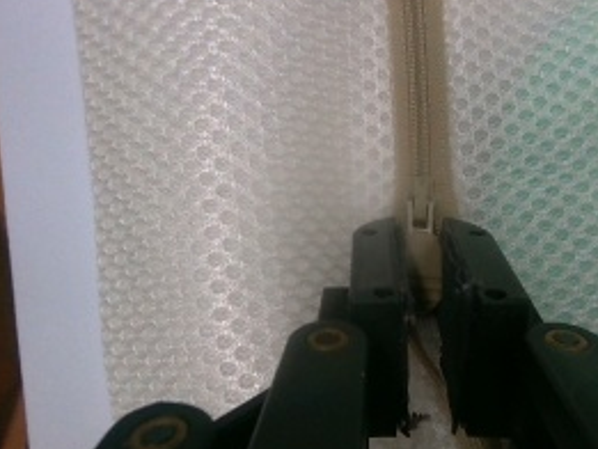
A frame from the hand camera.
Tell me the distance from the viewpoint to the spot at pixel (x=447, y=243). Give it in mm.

~88 mm

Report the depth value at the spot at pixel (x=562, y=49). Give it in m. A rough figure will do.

~0.11 m

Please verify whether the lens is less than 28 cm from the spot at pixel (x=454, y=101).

yes

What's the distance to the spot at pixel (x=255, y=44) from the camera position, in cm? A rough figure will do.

~12 cm

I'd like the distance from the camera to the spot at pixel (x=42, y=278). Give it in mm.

~124 mm

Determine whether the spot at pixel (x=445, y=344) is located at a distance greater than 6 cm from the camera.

yes

